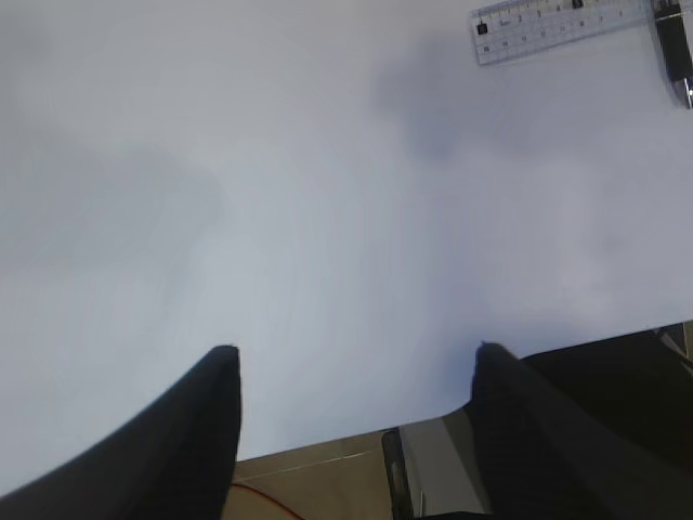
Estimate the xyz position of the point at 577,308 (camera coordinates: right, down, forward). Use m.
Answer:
(0.130, 0.038, 0.303)

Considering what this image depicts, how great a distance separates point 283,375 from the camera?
309mm

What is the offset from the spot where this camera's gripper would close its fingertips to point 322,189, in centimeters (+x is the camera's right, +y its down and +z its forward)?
(-1.6, -6.1, 17.7)

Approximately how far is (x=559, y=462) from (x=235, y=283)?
0.801ft

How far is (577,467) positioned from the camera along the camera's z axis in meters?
0.073

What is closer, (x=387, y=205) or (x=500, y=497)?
(x=500, y=497)

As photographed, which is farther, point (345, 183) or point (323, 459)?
point (323, 459)

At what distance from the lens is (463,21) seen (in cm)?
28.9

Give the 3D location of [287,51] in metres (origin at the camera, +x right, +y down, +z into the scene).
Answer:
(-0.033, -0.103, 0.291)

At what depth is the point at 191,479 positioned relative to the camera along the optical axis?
88 mm

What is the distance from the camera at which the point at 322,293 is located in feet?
0.996

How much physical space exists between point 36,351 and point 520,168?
0.293 meters

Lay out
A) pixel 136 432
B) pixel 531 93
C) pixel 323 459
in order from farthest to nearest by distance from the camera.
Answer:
pixel 323 459 → pixel 531 93 → pixel 136 432

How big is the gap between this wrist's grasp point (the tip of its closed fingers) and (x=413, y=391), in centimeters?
20.0

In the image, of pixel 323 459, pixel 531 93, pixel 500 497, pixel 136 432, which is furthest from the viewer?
pixel 323 459

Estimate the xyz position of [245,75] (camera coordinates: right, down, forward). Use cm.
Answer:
(-5.6, -9.1, 29.2)

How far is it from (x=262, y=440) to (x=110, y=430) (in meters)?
0.088

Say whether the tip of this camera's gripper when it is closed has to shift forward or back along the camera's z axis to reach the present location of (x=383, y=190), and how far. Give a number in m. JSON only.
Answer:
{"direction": "forward", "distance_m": 0.177}

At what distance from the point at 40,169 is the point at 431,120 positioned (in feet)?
0.713

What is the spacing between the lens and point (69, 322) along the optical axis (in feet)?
1.002

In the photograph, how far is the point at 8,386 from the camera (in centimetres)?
30.9

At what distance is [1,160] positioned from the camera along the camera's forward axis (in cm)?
29.6

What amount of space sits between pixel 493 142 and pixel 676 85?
0.101 meters

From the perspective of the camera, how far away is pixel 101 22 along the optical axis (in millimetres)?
289

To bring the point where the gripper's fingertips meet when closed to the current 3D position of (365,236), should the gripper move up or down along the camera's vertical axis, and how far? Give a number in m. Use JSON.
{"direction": "up", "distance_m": 0.035}

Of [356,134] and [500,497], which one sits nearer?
[500,497]

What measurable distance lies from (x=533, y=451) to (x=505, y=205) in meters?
0.225
